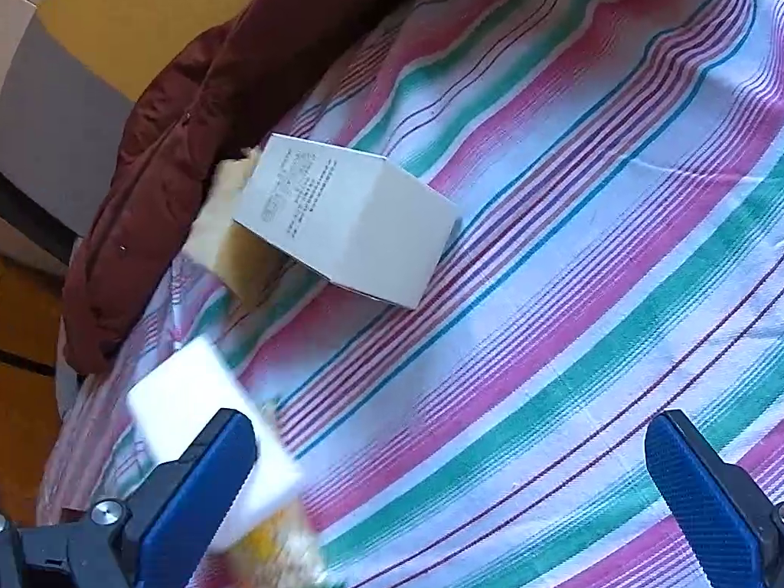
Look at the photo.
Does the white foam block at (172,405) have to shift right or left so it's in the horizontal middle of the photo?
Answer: right
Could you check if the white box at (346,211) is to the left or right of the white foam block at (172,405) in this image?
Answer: right
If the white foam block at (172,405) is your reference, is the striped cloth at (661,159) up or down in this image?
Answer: up
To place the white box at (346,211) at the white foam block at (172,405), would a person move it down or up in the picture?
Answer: down
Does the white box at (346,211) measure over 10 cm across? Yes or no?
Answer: No.
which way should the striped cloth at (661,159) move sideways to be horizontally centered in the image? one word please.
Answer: left
